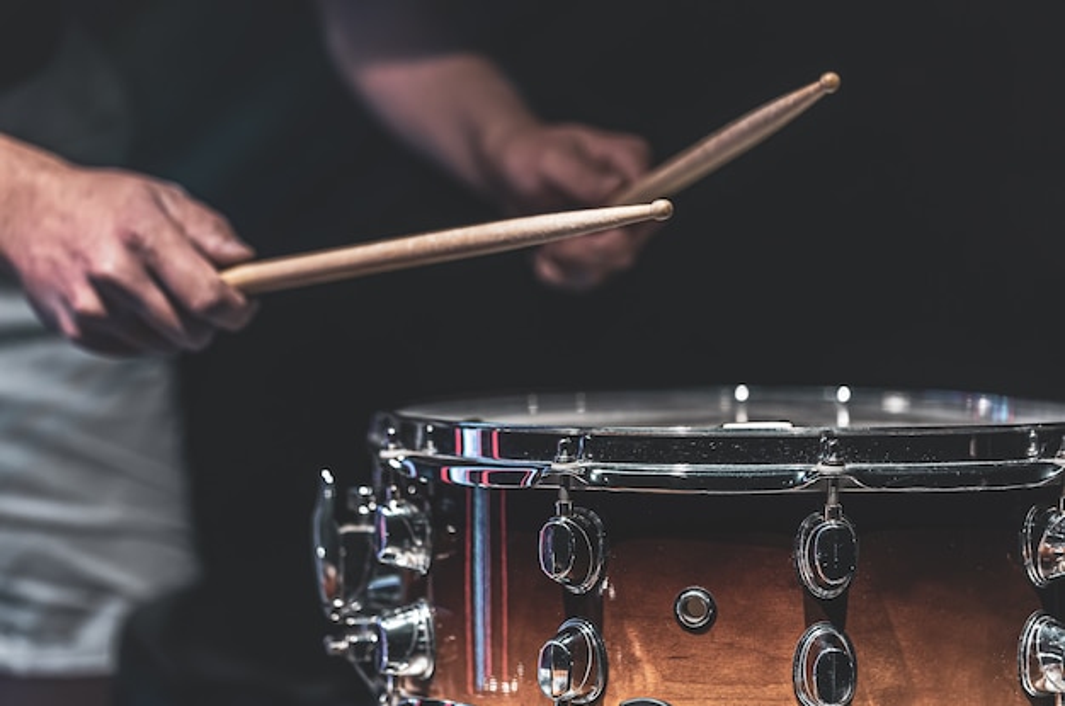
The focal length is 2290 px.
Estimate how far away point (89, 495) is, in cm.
152.6
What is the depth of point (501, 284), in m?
1.59
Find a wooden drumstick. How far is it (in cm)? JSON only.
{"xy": [436, 247], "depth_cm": 111.9}
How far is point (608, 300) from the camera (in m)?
1.58
